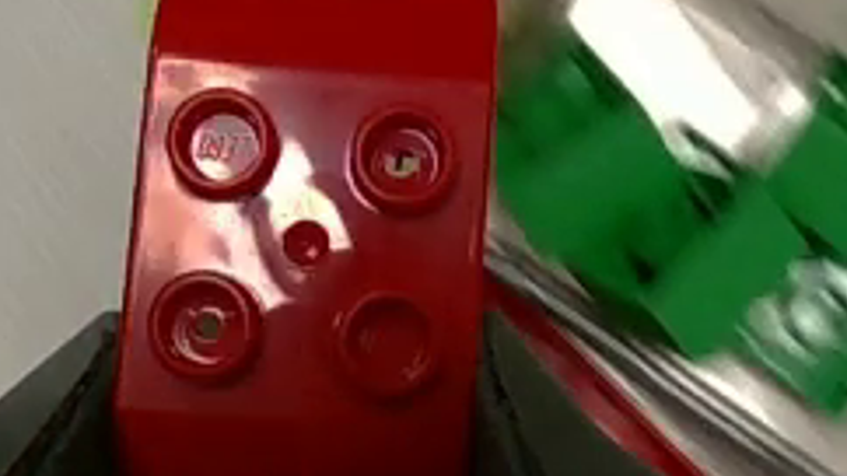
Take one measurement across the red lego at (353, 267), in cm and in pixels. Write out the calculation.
Real size ≈ 3.3 cm
Edge pixels: (129, 250), (481, 278)
Size in pixels = √((481 − 129)² + (278 − 250)²) = 353 px
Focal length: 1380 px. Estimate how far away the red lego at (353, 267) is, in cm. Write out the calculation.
Depth = focal length × real size ÷ size in pixels = 1380 × 3.3 ÷ 353 = 12.9 cm
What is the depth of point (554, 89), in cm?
28.0
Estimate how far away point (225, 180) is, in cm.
12.6
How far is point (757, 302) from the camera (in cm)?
25.3
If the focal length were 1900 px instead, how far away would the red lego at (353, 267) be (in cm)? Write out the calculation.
Depth = focal length × real size ÷ size in pixels = 1900 × 3.3 ÷ 353 = 17.8 cm
